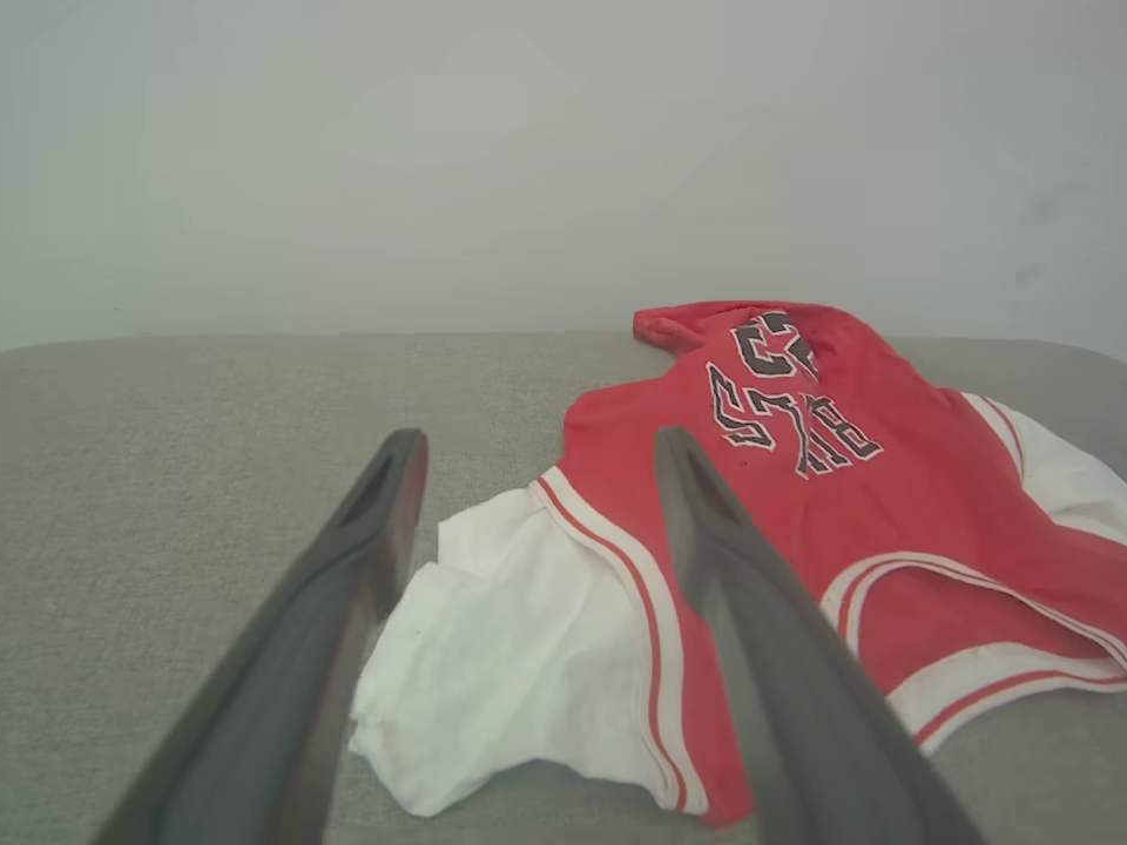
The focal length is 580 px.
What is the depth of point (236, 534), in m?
0.255
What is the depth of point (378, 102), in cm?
52.2
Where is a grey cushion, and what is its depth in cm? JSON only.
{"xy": [72, 502], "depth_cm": 26.4}
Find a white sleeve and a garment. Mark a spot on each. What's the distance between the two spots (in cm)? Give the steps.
White sleeve: at (504, 673), depth ≈ 20.5 cm
Garment: at (973, 547), depth ≈ 28.9 cm
Offset across the image ≈ 23.2 cm
Depth offset = 28.9 − 20.5 = 8.4 cm
Straight-line distance = √(offset across the image² + depth offset²) = √(23.2² + 8.4²) = 24.7 cm
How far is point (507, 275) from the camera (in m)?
0.632
